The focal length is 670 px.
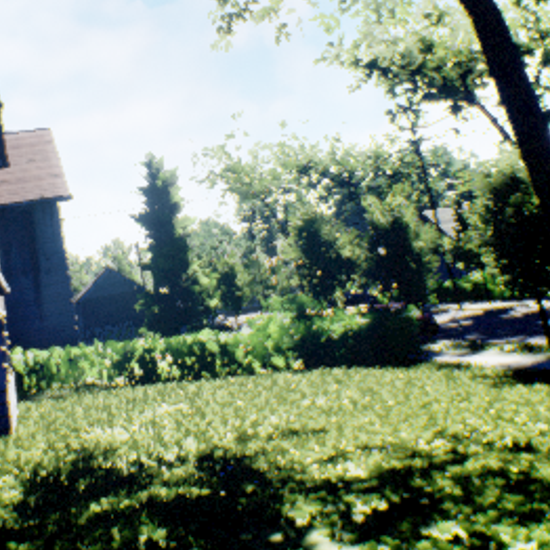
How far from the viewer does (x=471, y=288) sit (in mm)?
48163

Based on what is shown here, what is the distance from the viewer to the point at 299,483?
335 inches

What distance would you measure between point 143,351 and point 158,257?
88.1 feet

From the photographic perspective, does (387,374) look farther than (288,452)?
Yes

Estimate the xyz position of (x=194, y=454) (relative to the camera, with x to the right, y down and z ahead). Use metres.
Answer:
(-1.29, 2.61, 10.47)

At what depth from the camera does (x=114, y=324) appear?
53703 millimetres

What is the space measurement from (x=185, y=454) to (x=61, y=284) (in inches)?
668

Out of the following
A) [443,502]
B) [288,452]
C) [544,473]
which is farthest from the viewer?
[288,452]

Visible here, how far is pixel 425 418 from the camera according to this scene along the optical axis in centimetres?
1294

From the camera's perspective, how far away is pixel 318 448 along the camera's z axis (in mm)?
10352

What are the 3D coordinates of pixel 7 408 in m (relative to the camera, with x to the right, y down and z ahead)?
(-5.26, 2.59, 12.91)

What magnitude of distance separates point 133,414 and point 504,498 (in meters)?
9.87

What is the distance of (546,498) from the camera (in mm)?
7226

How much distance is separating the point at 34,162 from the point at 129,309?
27480 millimetres

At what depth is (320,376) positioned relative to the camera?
21.1 m

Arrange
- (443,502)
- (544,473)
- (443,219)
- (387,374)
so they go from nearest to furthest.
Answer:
(443,502)
(544,473)
(387,374)
(443,219)

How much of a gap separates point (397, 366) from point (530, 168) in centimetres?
1223

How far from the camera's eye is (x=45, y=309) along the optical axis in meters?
25.5

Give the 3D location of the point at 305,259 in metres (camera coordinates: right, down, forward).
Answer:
(1.33, -1.00, 36.23)

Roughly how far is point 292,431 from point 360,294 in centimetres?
5481

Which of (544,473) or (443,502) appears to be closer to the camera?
(443,502)

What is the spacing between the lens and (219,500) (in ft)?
25.8

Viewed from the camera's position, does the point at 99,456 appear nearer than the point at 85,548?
No
